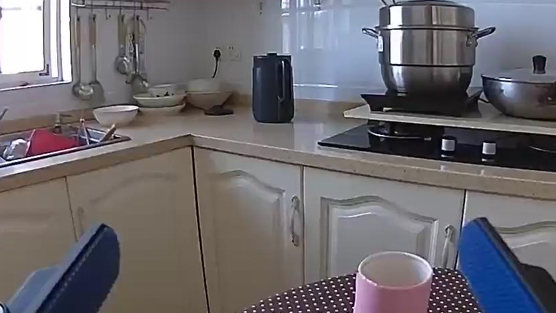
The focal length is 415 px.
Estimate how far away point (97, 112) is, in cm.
136.6
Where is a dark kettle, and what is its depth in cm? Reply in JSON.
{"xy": [273, 88], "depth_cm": 138.8}
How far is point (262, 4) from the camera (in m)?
1.78
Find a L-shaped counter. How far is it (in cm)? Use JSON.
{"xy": [258, 142], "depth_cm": 112.1}
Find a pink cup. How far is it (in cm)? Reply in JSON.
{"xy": [392, 308], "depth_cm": 38.0}
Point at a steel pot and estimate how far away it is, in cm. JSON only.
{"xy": [426, 48], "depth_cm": 101.5}
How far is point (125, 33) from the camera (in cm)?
165.2
